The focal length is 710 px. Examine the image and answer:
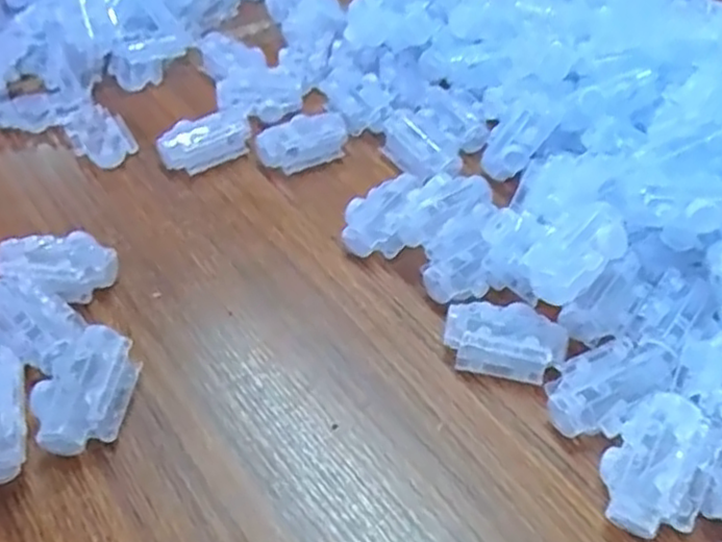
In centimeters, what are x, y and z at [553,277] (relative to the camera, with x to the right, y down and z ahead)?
(10.5, 0.4, 38.7)

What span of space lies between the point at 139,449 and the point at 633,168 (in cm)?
34.0

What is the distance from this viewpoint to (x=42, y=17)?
1.909 ft

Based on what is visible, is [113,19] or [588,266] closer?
[588,266]

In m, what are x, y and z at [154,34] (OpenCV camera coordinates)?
(-0.179, -0.204, 0.614)

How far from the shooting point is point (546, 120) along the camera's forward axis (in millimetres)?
499

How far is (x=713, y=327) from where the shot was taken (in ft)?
1.346

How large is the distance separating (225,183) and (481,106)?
0.670 ft

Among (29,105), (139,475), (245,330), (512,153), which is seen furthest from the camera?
(29,105)

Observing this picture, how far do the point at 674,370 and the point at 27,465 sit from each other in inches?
13.74

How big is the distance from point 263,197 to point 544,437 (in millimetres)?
259

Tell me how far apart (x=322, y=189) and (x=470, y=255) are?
0.137 meters

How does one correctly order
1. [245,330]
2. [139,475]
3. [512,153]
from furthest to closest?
[512,153] > [245,330] > [139,475]

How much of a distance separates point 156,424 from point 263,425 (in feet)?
0.194

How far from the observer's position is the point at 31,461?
36.5 cm

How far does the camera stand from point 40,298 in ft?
1.322

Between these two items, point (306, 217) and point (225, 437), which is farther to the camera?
point (306, 217)

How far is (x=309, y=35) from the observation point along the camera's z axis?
2.063 feet

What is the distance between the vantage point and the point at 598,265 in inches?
15.43

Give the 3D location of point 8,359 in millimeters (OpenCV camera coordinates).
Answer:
(-182, 46, 367)

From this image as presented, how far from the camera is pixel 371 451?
1.245ft

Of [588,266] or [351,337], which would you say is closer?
[588,266]

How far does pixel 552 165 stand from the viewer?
0.469 metres
